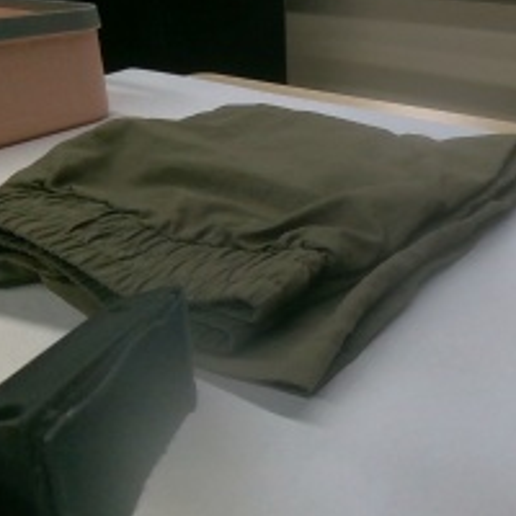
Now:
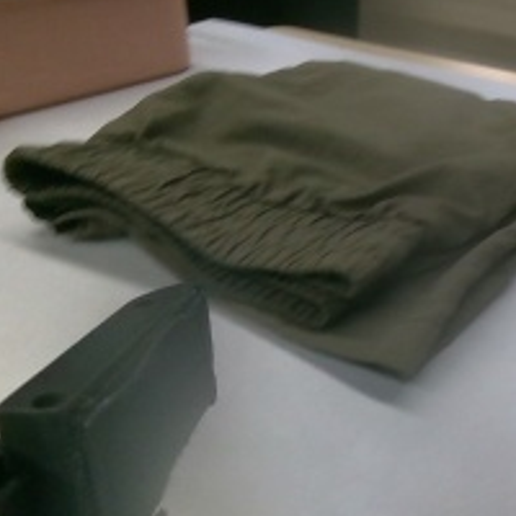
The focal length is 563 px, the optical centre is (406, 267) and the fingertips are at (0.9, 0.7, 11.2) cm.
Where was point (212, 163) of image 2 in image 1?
[124, 206]
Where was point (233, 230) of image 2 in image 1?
[144, 267]
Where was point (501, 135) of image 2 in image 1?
[405, 166]
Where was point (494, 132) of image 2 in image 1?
[398, 164]
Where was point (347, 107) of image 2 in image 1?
[259, 146]
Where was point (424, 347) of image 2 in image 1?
[324, 363]
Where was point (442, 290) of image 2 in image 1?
[342, 310]
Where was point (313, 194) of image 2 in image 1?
[222, 230]
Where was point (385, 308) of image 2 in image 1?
[291, 330]
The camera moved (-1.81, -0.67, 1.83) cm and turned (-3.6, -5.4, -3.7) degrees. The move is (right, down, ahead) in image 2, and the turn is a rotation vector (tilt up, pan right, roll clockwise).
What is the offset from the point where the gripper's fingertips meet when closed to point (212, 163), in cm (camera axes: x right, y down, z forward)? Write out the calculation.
Same point in image 1: (124, 206)
Lens distortion: small, but the shift is too small to rely on once the turn is undone
Depth ~ 26.7 cm
Right of the camera = (x - centre x) * depth / focal length = (212 - 406) * 26.7 / 563 = -9.2 cm
Down from the camera = (y - centre y) * depth / focal length = (163 - 267) * 26.7 / 563 = -4.9 cm
From the fingertips = (right, down, depth) - fingertips = (-9.2, -4.9, 26.7) - (0.9, 0.7, 11.2) = (-10.1, -5.6, 15.5) cm
Between the fingers? no
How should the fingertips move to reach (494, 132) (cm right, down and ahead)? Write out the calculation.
Same point in image 1: (398, 164)
Lens distortion: small
Without the rotation = (398, 164) rotated by (3.6, 5.4, 3.7) degrees = (459, 128)
Shift in x = 459 - 494 = -35 px
Pixels from centre = 459 - 406 = 53 px
Depth = (focal length * move right - pixels from centre * move ahead) / shift = (563 * (-1.81) - 53 * 1.83) / (-35) = (-1019.03 - 96.99) / (-35) = -1116.02 / (-35) = 31.9 cm
Right of the camera = (x - centre x) * depth / focal length = (494 - 406) * 31.9 / 563 = 5.0 cm
Down from the camera = (y - centre y) * depth / focal length = (132 - 267) * 31.9 / 563 = -7.6 cm
From the fingertips = (right, down, depth) - fingertips = (5.0, -7.6, 31.9) - (0.9, 0.7, 11.2) = (4.1, -8.3, 20.7) cm
Between the fingers? no
